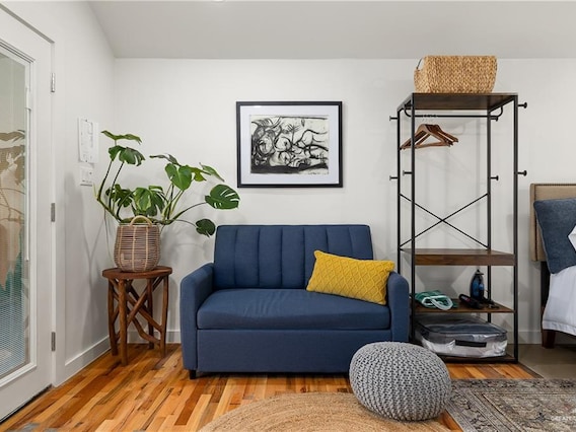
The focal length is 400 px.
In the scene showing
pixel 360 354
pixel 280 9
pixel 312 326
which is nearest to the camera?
pixel 360 354

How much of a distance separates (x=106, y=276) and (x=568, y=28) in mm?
3742

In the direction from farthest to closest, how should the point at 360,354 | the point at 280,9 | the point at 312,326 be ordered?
1. the point at 280,9
2. the point at 312,326
3. the point at 360,354

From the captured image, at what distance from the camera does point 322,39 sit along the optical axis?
120 inches

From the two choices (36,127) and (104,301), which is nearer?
(36,127)

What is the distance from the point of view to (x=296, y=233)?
119 inches

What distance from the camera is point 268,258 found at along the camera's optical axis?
9.76 feet

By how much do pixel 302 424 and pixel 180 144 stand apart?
2.28 metres

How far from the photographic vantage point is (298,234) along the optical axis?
3.03 metres

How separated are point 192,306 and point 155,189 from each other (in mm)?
1125

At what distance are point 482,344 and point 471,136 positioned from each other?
5.24 feet

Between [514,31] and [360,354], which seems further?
[514,31]

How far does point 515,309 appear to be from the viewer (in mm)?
2723

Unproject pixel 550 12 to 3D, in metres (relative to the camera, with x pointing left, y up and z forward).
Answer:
(-1.87, 1.45, 2.86)

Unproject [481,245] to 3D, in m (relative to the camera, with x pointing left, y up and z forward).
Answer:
(-1.55, -0.24, 3.21)

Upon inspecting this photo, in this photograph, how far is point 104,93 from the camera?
3.06 meters

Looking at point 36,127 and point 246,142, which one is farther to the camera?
point 246,142

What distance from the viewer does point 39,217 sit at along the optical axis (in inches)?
87.2

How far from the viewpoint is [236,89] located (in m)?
3.23

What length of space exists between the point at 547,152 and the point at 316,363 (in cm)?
249

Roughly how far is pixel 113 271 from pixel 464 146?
111 inches

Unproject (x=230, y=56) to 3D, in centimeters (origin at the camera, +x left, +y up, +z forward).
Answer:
(46, 128, 320)

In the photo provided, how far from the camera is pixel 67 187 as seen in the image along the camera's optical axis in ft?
8.19
